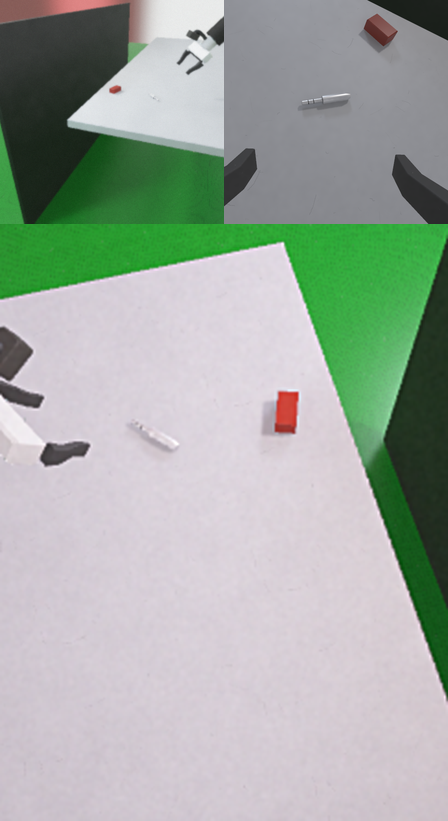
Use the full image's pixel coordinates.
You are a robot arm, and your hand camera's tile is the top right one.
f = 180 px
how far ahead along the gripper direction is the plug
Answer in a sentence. Moving straight along its axis, the tool tip reaches the level of the plug after 14.8 cm.
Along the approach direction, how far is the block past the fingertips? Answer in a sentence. The remaining forward travel before the fingers are even with the block is 23.5 cm.
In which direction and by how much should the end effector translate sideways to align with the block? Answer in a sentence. In the left-right direction, the block is displaced from the claw by 8.4 cm right.
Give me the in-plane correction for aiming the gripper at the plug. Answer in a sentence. The in-plane displacement between the gripper axis and the plug amounts to 0.0 cm right and 0.2 cm up.
